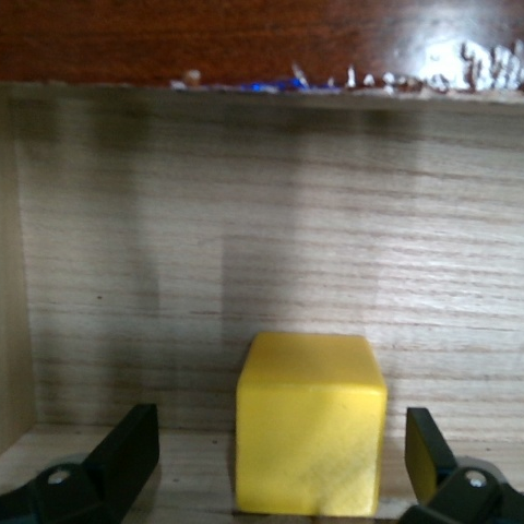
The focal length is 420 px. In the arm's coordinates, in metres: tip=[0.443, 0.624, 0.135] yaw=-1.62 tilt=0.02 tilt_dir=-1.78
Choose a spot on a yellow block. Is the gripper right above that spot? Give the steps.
Yellow block: pixel (312, 390)
Going straight down, the gripper lands at: (286, 417)
Gap right in the image ≈ 0.010 m
Gap up in the image ≈ 0.023 m
Image right, in the arm's axes = (cos(yaw), sin(yaw)) = (cos(-1.62), sin(-1.62)) = (-0.049, -0.999)
Image up, in the arm's axes = (-sin(yaw), cos(yaw)) = (0.999, -0.049)
Move = gap right * image right + gap up * image up = 0.010 * (-0.049, -0.999) + 0.023 * (0.999, -0.049) = (0.022, -0.011) m
Target = tip + move = (0.443, 0.624) + (0.022, -0.011) = (0.465, 0.613) m
Distance to move = sqrt(0.022^2 + (-0.011)^2) = 0.025 m
Lined up (within 0.02 m)? 0.025 >= 0.02, so no
